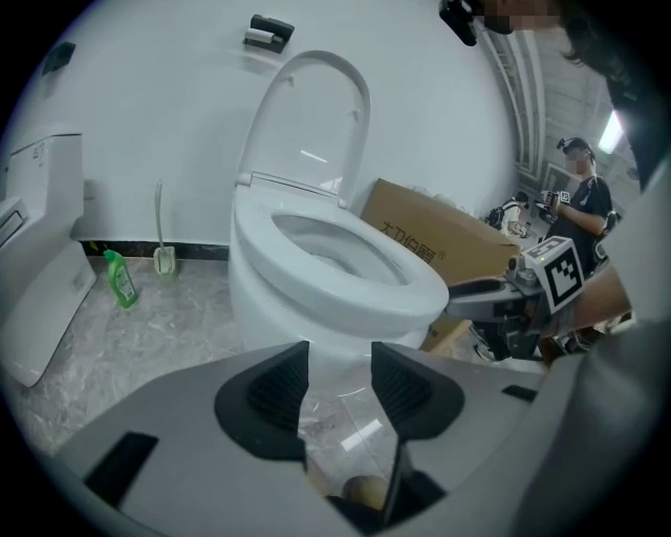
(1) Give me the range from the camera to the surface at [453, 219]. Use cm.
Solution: about 52.0 centimeters
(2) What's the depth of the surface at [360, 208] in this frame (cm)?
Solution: about 95.4 centimeters
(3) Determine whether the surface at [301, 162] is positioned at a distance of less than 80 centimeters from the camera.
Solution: yes
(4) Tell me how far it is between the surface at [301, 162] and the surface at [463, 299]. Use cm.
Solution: about 55.1 centimeters
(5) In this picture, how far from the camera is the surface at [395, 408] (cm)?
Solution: about 6.2 centimeters
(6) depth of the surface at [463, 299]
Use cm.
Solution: about 16.7 centimeters
